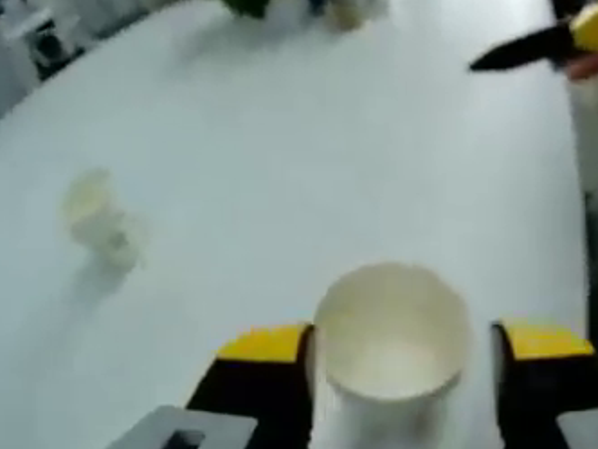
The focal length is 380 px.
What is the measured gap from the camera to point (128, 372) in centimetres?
29.0

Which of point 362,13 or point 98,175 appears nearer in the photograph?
point 98,175

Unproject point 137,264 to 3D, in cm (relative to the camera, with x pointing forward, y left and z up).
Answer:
(37.0, 16.7, -4.5)

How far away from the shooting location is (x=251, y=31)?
2.554ft

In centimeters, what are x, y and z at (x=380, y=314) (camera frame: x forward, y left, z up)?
(17.7, -3.7, -4.4)

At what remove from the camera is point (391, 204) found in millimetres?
366

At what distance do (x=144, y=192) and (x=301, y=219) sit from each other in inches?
8.22

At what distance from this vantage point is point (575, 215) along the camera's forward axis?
30.4 centimetres

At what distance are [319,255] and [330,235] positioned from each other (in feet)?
0.079

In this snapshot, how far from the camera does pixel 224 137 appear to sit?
0.495 metres

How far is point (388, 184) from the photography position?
38.5 centimetres

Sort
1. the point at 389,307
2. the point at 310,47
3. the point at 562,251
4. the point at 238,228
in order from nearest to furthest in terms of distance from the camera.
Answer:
the point at 389,307, the point at 562,251, the point at 238,228, the point at 310,47

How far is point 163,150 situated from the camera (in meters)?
0.501

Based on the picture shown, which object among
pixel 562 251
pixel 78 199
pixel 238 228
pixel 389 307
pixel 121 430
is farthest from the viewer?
pixel 238 228

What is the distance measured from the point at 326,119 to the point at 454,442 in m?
0.398

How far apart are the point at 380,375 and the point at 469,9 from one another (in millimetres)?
877

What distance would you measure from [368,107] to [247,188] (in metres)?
0.201

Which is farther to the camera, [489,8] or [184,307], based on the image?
[489,8]

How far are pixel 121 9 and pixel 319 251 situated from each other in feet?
8.480

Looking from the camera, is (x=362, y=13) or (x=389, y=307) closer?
(x=389, y=307)

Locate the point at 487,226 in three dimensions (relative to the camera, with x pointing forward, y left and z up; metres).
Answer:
(0.323, -0.171, -0.005)

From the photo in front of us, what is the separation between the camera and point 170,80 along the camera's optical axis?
0.665m

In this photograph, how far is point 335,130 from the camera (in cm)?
46.4
